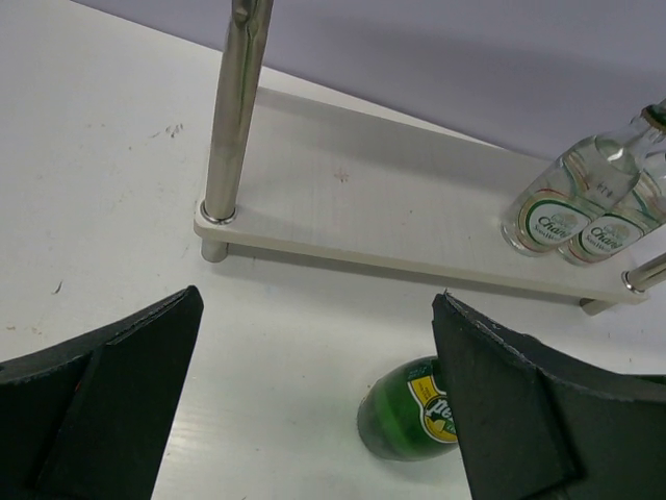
Comparing the surface at (462, 86) and the white table at pixel (95, 157), the smaller distance from the camera belongs to the white table at pixel (95, 157).
Measured from the camera, the farther of the surface at (468, 84) and the surface at (289, 294) is the surface at (468, 84).
From the lens, the surface at (410, 440) is about 275 mm away.
Seen from the camera, the surface at (124, 129) lies at a depth of 440 mm.
Along the camera's viewing axis, the surface at (460, 221) is 427 mm out.
